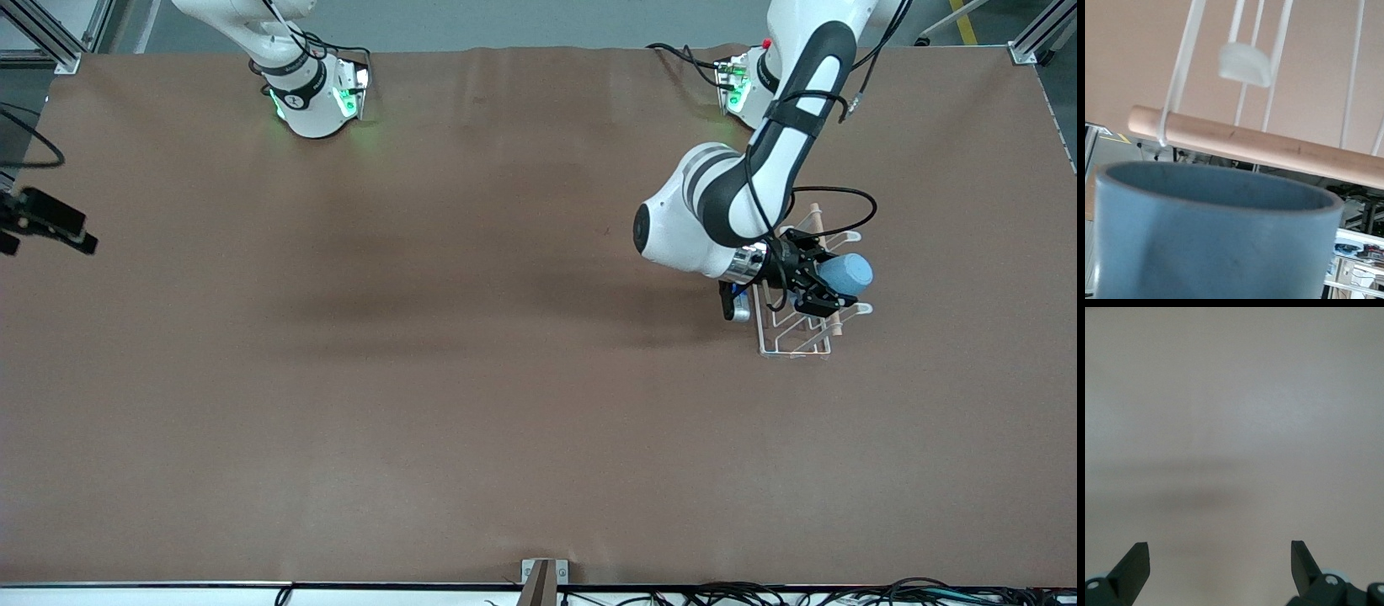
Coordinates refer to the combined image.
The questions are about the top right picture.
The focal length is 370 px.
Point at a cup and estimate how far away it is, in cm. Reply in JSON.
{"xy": [1211, 290], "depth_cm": 9.9}
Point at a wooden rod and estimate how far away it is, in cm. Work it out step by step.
Pixel: (1330, 157)
Opposite edges: (1345, 181), (1352, 151)
Size in pixels = √((1352 - 1345)² + (181 - 151)²) = 31 px
Actual size ≈ 1.4 cm
Distance from the camera = focal length · actual size / size in pixels = 370 · 1.4 / 31 = 16.7 cm
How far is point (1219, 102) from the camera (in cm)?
58.1
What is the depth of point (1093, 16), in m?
0.425
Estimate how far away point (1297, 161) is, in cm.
17.3
